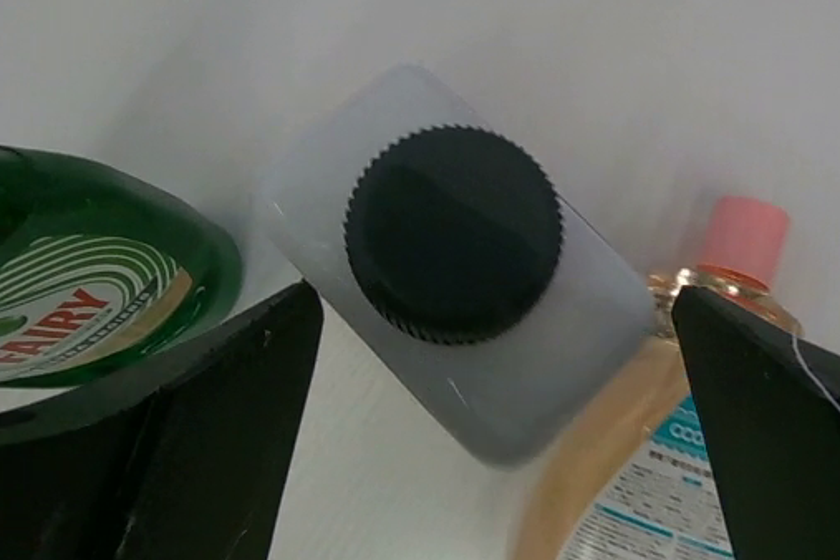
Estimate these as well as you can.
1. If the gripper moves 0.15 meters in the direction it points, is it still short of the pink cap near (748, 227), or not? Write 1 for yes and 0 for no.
0
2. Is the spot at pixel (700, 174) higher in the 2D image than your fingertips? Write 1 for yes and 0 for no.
1.
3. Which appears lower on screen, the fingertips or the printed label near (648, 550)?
The printed label near (648, 550).
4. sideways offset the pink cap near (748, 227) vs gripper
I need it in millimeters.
94 millimeters right.
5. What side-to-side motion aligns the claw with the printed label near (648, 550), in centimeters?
5 centimeters right.
